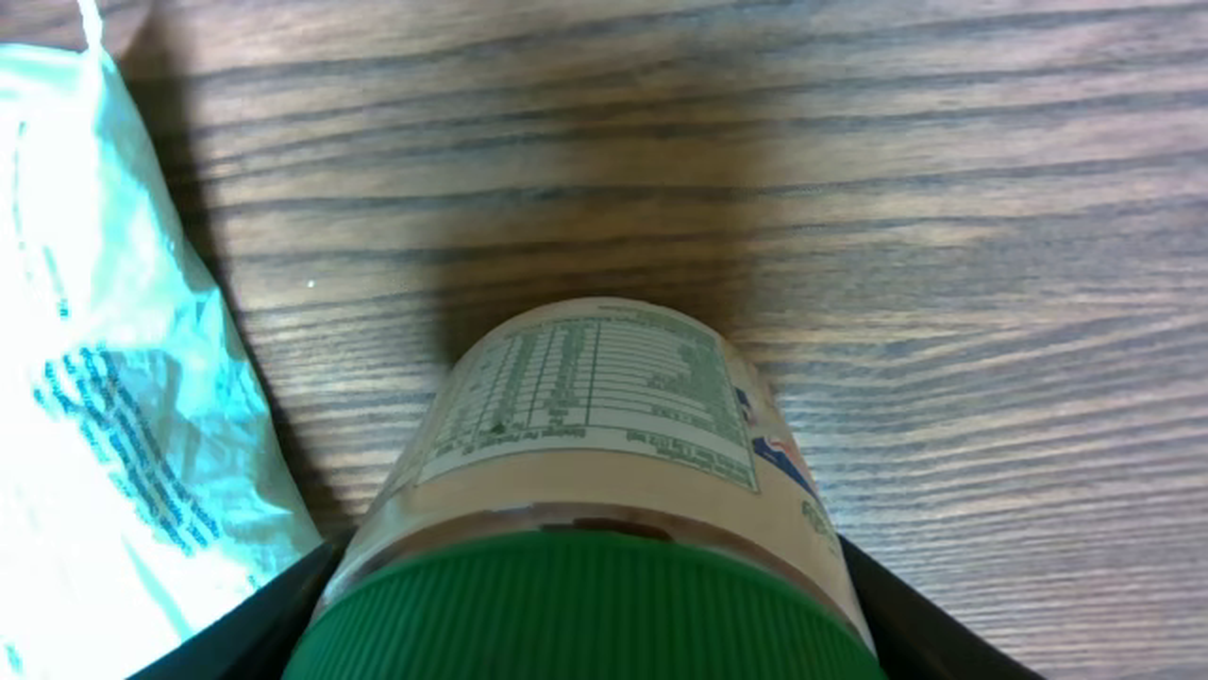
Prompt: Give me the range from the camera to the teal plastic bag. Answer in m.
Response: 0.100m

